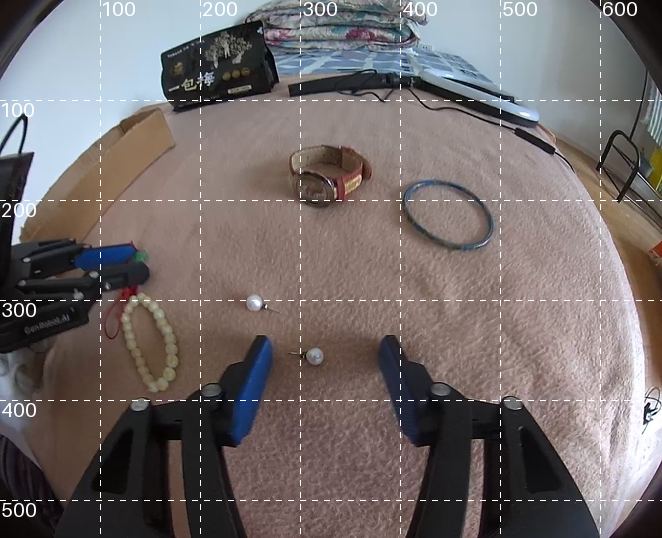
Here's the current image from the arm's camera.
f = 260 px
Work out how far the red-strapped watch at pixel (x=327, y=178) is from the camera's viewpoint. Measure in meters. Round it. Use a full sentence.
The red-strapped watch at pixel (x=327, y=178) is at a depth of 0.16 meters.
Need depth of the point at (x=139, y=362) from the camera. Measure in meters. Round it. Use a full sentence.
The z-distance from the camera to the point at (x=139, y=362) is 0.12 meters.
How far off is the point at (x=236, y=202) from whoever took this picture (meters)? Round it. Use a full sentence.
Along the camera's viewing axis, the point at (x=236, y=202) is 0.19 meters out.
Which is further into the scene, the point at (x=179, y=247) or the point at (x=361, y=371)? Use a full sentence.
Measured from the camera, the farther of the point at (x=179, y=247) and the point at (x=361, y=371) is the point at (x=179, y=247).
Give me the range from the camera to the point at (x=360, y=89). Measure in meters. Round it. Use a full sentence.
The z-distance from the camera to the point at (x=360, y=89) is 0.33 meters.
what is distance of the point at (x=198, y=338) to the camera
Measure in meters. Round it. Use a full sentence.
The distance between the lens and the point at (x=198, y=338) is 0.13 meters.
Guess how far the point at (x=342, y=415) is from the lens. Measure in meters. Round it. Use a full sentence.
The distance from the camera to the point at (x=342, y=415) is 0.10 meters.
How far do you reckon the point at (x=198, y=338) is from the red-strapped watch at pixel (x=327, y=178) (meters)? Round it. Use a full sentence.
distance from the point at (x=198, y=338) to the red-strapped watch at pixel (x=327, y=178) is roughly 0.13 meters
